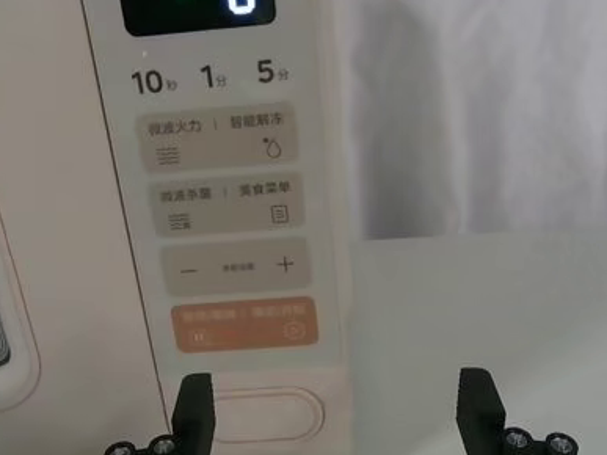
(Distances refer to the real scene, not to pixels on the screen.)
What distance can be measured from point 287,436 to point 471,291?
20.1cm

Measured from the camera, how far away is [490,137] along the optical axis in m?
0.569

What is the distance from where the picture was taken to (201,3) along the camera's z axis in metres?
0.205

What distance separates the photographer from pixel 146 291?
0.822ft

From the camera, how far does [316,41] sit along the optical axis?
211mm

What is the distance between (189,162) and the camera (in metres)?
0.228

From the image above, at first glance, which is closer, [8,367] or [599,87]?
[8,367]

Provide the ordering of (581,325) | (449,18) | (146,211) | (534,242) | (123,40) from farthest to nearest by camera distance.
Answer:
(449,18), (534,242), (581,325), (146,211), (123,40)

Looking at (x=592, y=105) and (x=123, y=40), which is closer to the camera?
(x=123, y=40)

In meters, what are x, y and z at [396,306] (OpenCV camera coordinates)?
(0.063, 0.053, 0.422)

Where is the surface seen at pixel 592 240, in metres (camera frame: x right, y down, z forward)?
(0.226, 0.010, 0.482)

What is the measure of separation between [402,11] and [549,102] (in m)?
0.158

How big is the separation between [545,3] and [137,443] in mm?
467

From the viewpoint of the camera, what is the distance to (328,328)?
25.6 cm

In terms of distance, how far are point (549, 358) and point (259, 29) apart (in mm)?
261

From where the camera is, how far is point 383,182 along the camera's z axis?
59.5cm

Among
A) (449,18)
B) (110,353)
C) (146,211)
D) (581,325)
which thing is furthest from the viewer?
(449,18)

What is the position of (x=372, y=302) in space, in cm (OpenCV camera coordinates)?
(4.7, 5.1, 42.9)

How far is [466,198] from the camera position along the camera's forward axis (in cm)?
59.5

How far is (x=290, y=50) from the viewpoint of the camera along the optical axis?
8.31 inches

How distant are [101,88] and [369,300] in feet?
0.863

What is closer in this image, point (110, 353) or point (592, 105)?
point (110, 353)

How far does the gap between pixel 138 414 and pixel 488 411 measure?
0.564 feet
